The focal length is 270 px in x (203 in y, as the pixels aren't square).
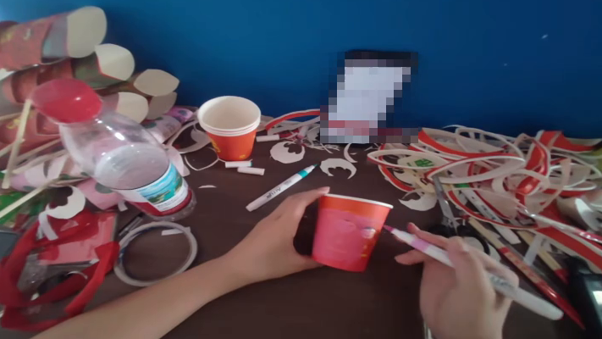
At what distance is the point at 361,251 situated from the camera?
260 millimetres

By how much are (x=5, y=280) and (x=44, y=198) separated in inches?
5.01

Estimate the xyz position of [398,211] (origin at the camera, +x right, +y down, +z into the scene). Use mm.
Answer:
(117, 70, 360)

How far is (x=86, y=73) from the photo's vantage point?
24.3 centimetres

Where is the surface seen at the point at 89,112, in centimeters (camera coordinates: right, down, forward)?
(-12.5, -4.5, 14.2)

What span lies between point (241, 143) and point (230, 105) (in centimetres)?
6.7

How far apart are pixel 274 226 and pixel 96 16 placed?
0.333 metres

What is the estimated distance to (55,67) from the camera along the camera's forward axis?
0.903 ft

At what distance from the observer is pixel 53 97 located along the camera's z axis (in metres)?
0.127

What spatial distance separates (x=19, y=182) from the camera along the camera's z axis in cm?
27.1

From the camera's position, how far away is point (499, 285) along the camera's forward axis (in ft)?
0.748

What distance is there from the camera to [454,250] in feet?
0.770

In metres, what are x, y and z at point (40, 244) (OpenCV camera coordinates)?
(-0.289, 0.111, 0.255)

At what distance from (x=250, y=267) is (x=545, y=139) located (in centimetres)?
40.4

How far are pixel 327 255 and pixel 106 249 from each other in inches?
8.42

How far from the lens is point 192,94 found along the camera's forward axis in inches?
14.89

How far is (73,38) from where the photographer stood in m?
0.218
